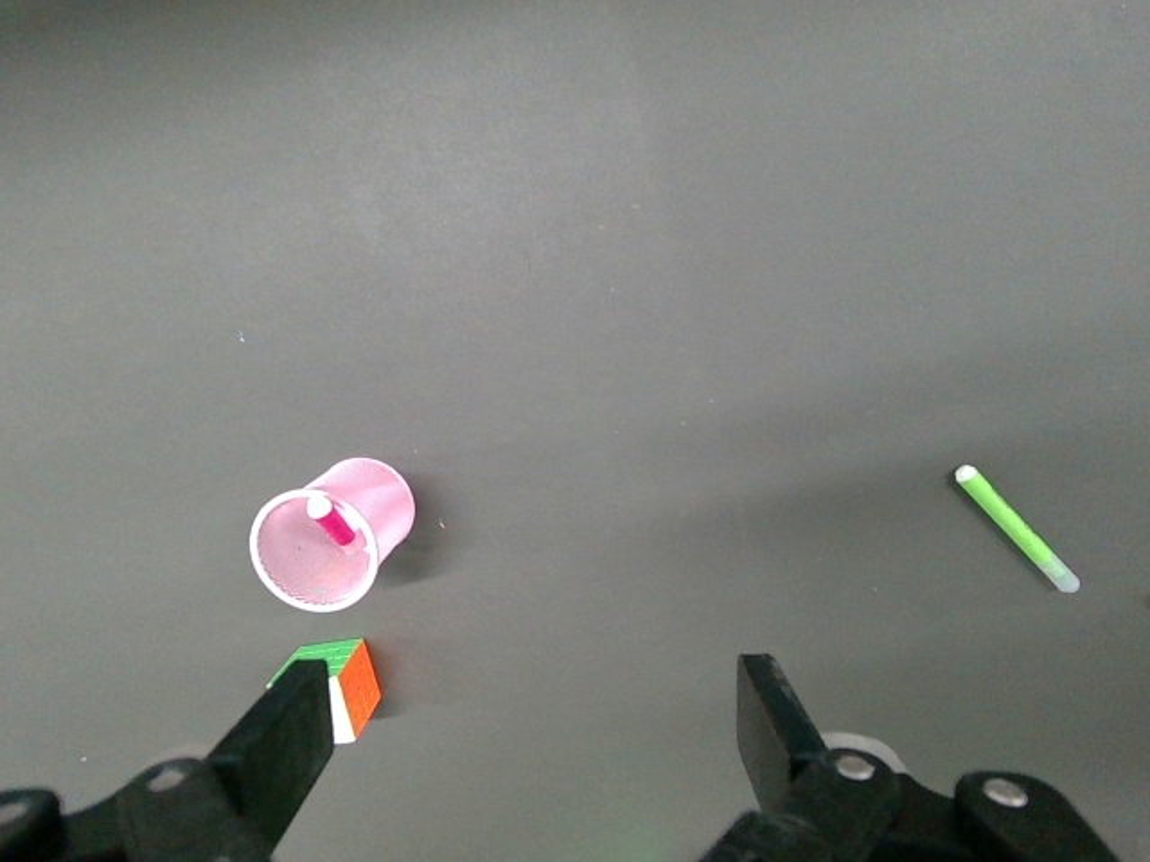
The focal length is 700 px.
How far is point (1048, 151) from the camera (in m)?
0.46
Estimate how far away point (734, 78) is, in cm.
46.7
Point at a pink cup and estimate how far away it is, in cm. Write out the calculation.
Location: (329, 564)
Endpoints: (261, 579), (412, 496)
Size in pixels = √((412 - 261)² + (579 - 496)²) = 172 px
Real size ≈ 12.4 cm
Distance = focal length × real size / size in pixels = 700 × 12.4 / 172 = 50.5 cm
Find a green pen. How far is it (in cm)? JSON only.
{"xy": [973, 480], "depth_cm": 50.9}
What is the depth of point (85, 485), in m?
0.58
